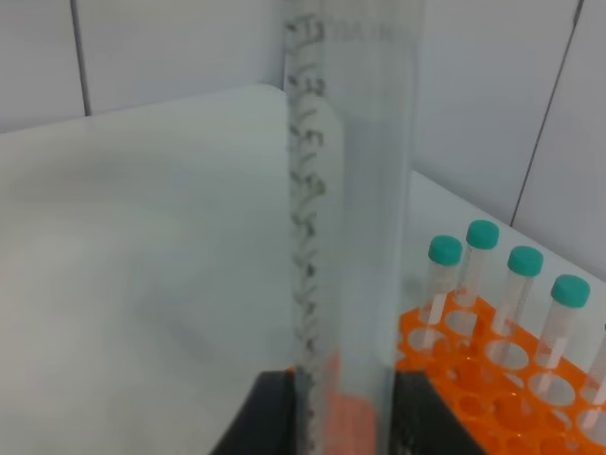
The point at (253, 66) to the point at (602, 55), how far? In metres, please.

0.477

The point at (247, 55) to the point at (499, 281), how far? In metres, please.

0.481

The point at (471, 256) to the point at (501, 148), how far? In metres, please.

0.266

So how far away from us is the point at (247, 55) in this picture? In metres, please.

0.919

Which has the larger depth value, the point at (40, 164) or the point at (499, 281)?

point at (40, 164)

